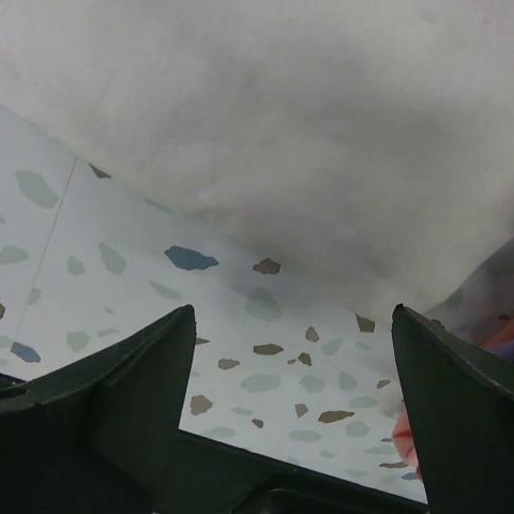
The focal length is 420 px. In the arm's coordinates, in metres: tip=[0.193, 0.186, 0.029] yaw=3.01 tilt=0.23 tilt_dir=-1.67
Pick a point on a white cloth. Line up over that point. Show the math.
White cloth: at (375, 139)
Where the gripper would land: (293, 276)
Offset right in the picture ≈ 0.025 m
Offset up in the picture ≈ 0.057 m
Picture right, in the arm's axes = (cos(yaw), sin(yaw)) = (cos(3.01), sin(3.01)) = (-0.991, 0.131)
Picture up, in the arm's axes = (-sin(yaw), cos(yaw)) = (-0.131, -0.991)
Move = offset right × picture right + offset up × picture up = 0.025 × (-0.991, 0.131) + 0.057 × (-0.131, -0.991) = (-0.032, -0.053) m
Target = tip + move = (0.193, 0.186) + (-0.032, -0.053) = (0.161, 0.133) m
Length of the move = √((-0.032)² + (-0.053)²) = 0.062 m
Already lined up (within 0.02 m)? 0.062 ≥ 0.02, so no
